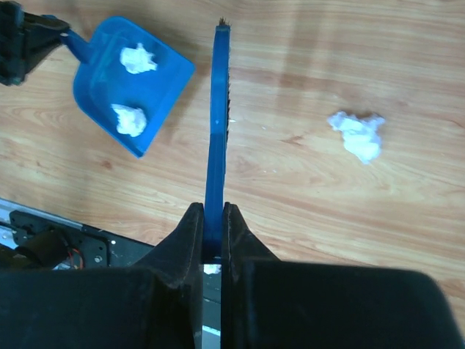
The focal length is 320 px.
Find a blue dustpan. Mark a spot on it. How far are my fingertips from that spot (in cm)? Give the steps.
Where the fingertips would meet: pixel (199, 209), depth ~ 14.9 cm
Blue dustpan: pixel (149, 90), depth ~ 37.0 cm
Forward = object depth - fingertip depth = 37.0 - 14.9 = 22.1 cm
Right of the fingertips ~ -6.7 cm
Down from the fingertips ~ -11.3 cm
Distance = sqrt(forward**2 + right**2 + down**2) = sqrt(22.1**2 + (-6.7)**2 + (-11.3)**2) = 25.7 cm
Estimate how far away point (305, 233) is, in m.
0.391
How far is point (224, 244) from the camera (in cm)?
9.5
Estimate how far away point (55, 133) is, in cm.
46.2
